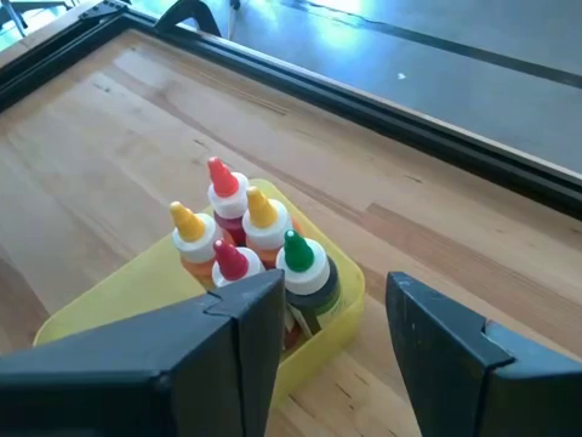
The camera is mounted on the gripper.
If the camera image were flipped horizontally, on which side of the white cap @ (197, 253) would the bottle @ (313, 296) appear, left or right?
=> left
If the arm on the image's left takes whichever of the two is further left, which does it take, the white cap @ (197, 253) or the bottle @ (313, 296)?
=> the white cap
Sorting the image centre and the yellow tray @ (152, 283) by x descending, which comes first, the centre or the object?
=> the centre
